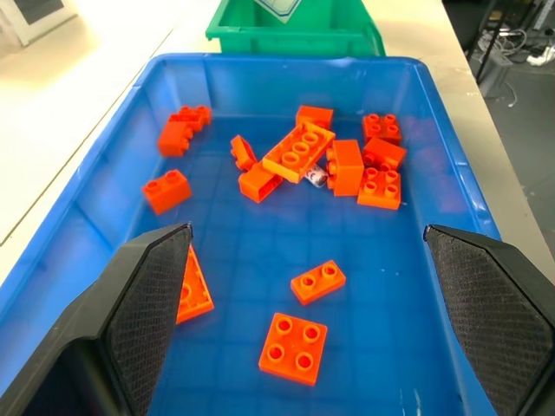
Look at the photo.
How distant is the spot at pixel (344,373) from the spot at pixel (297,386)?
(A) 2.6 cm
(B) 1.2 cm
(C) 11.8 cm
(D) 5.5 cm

(A) 2.6 cm

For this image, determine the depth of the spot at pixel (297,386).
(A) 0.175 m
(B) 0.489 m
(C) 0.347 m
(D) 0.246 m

(A) 0.175 m

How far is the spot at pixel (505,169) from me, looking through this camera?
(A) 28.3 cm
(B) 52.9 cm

(A) 28.3 cm

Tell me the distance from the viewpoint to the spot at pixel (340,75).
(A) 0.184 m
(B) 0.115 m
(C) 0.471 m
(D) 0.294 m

(D) 0.294 m

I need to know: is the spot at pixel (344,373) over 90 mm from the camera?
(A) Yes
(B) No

(A) Yes

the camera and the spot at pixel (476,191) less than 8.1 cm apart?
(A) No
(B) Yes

(A) No

